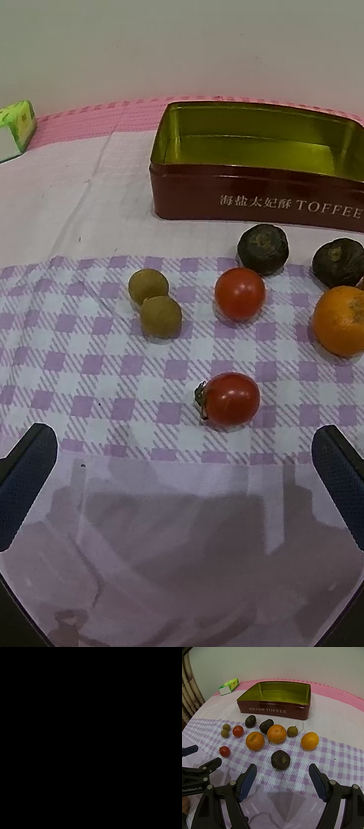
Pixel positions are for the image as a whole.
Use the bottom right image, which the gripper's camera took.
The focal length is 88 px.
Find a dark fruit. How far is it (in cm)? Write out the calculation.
Location: (280, 762)
Endpoints: (279, 770), (281, 750)
Apparent span = √((281 - 279)² + (770 - 750)²) = 20 px
True span ≈ 3.6 cm
Distance from the camera = focal length × true span / apparent span = 88 × 3.6 / 20 = 15.8 cm
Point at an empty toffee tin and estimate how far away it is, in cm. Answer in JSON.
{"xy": [275, 712], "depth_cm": 23.8}
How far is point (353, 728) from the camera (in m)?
0.22
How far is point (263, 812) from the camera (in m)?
0.12
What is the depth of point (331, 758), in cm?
17.4
